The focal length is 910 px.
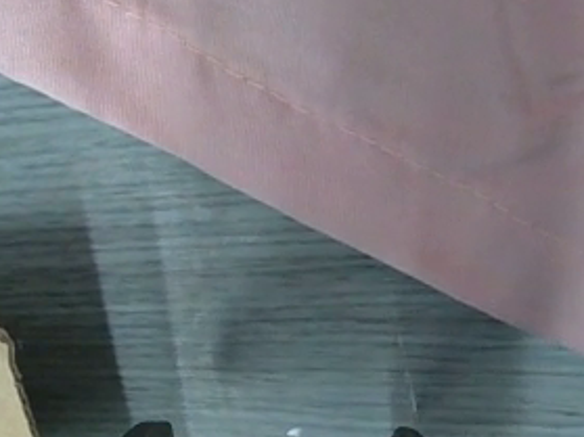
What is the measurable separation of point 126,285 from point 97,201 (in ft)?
0.050

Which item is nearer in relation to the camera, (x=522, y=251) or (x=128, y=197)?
(x=522, y=251)

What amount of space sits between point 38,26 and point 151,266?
42mm

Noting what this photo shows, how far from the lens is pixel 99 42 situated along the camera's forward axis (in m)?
0.137

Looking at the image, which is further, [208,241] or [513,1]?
[208,241]

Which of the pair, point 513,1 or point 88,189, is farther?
point 88,189

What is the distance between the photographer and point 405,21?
124mm

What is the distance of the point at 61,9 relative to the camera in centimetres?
13.6

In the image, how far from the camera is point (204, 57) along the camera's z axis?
0.135 m

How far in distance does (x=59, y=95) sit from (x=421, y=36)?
0.055 metres

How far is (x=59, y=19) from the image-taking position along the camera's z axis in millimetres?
137

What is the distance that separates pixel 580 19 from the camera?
0.115m

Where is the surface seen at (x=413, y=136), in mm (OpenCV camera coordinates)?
(17, -11, 129)

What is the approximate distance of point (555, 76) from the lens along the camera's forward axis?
0.118m

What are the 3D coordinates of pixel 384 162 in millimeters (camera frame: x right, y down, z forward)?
(13, -8, 132)

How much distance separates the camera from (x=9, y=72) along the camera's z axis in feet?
0.456

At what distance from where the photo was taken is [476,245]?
130 mm

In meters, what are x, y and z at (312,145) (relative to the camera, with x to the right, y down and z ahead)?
(0.003, -0.010, 0.134)

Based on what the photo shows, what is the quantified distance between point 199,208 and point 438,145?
0.136 feet

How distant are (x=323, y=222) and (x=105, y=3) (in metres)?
0.045
